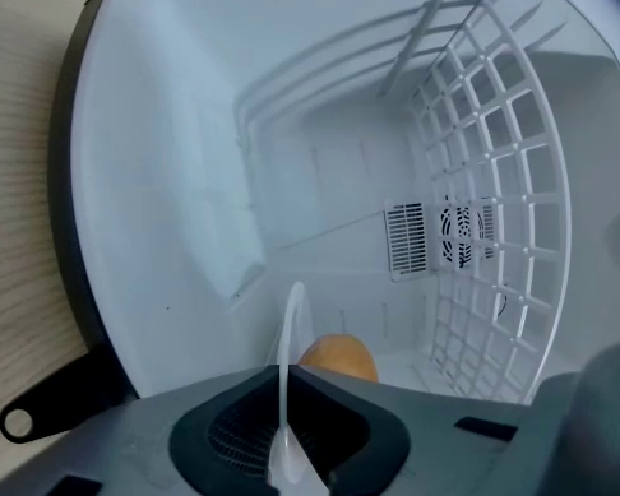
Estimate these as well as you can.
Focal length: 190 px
Input: Could you work out the distance between point x=276, y=259 and point x=318, y=306, in cm?
Output: 8.1
Input: Who's closer to the camera, point x=250, y=117 or point x=282, y=378?
Output: point x=282, y=378
Input: Point x=288, y=208 is how far from the camera, in cm?
Output: 22.6
